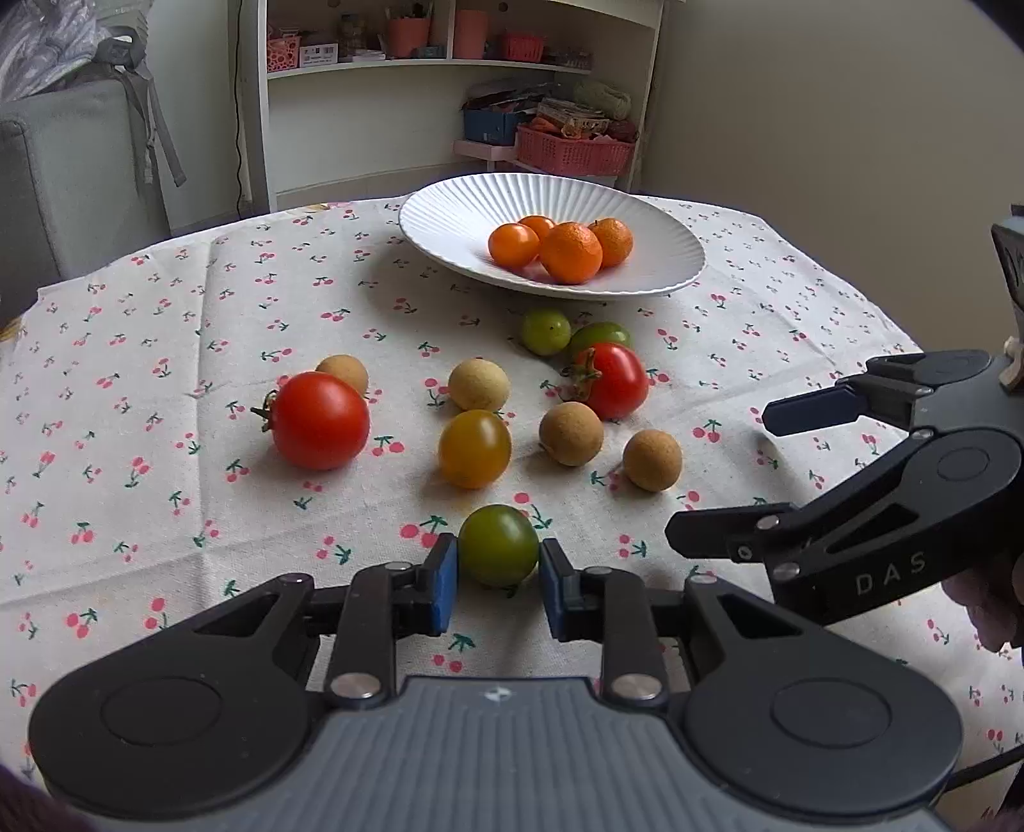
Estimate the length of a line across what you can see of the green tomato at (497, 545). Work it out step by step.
True size ≈ 2.7 cm
Edge pixels: (490, 587), (505, 505)
Size in pixels = sqrt((505 - 490)^2 + (587 - 505)^2) = 83 px
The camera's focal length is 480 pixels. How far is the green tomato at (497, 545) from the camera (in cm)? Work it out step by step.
Distance = focal length * true size / size in pixels = 480 * 2.7 / 83 = 15.6 cm
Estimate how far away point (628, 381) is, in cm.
21.4
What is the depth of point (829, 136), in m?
0.721
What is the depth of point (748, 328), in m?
0.306
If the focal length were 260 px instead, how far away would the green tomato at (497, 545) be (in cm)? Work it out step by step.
Distance = focal length * true size / size in pixels = 260 * 2.7 / 83 = 8.5 cm
